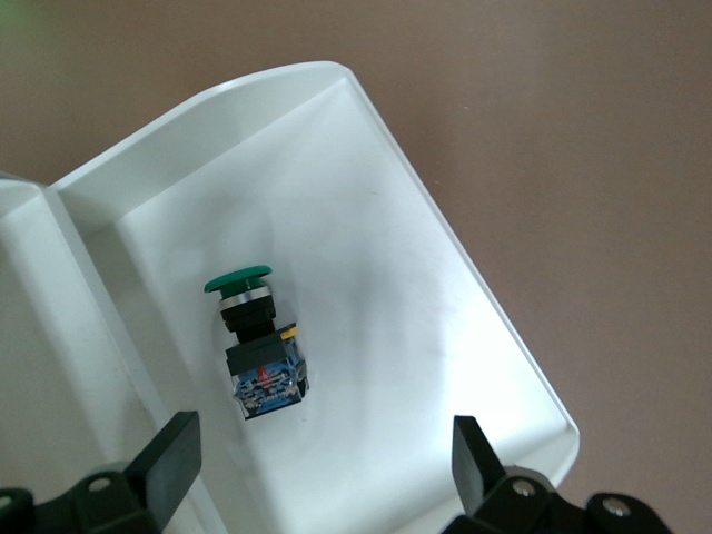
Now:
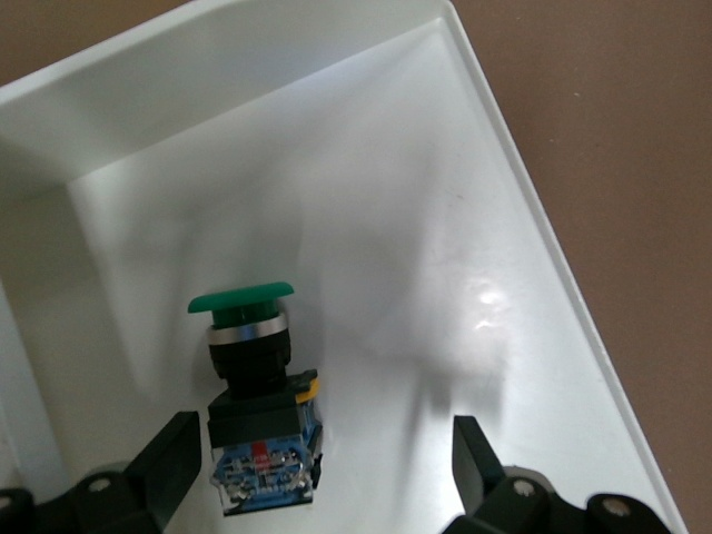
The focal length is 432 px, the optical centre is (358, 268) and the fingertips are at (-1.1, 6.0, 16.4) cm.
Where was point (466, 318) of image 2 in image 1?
[390, 273]
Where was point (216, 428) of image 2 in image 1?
[232, 363]
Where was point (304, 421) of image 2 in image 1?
[289, 352]
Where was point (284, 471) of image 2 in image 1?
[280, 384]
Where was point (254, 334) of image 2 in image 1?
[248, 298]
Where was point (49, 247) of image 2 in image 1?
[107, 266]
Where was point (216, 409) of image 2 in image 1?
[230, 352]
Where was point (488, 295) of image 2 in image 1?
[402, 256]
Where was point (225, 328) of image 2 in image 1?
[228, 297]
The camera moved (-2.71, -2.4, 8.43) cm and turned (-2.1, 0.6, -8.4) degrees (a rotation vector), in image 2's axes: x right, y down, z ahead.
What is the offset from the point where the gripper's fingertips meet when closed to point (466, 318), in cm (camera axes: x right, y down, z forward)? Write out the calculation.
Same point in image 1: (390, 273)
Lens distortion: small
Without the rotation = (390, 273) rotated by (2.1, -0.6, 8.4) degrees = (386, 262)
Parallax in x = 386 − 466 = -80 px
Pixels from centre = 386 − 358 = 28 px
Depth = (focal length × move right − pixels from centre × move ahead) / parallax = (432 × (-2.71) − 28 × 8.43) / (-80) = (-1170.72 − 236.04) / (-80) = -1406.76 / (-80) = 17.6 cm
Right of the camera = (x − centre x) × depth / focal length = (466 − 358) × 17.6 / 432 = 4.4 cm
Down from the camera = (y − centre y) × depth / focal length = (318 − 268) × 17.6 / 432 = 2.0 cm
From the fingertips = (right, down, depth) − fingertips = (4.4, 2.0, 17.6) − (-1.1, 6.0, 16.4) = (5.5, -4.0, 1.2) cm
Would closing now pinch that exact spot? no
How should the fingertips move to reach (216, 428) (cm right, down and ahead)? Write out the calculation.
Same point in image 1: (232, 363)
Lens distortion: small
Without the rotation = (232, 363) rotated by (2.1, -0.6, 8.4) degrees = (217, 327)
Parallax in y = 327 − 428 = -101 px
Pixels from centre = 327 − 268 = 59 px
Depth = (focal length × move down − pixels from centre × move ahead) / parallax = (432 × (-2.4) − 59 × 8.43) / (-101) = (-1036.8 − 497.37) / (-101) = -1534.17 / (-101) = 15.2 cm
Right of the camera = (x − centre x) × depth / focal length = (216 − 358) × 15.2 / 432 = -5.0 cm
Down from the camera = (y − centre y) × depth / focal length = (428 − 268) × 15.2 / 432 = 5.6 cm
From the fingertips = (right, down, depth) − fingertips = (-5.0, 5.6, 15.2) − (-1.1, 6.0, 16.4) = (-3.9, -0.4, -1.2) cm
Would closing now pinch that exact spot? maybe
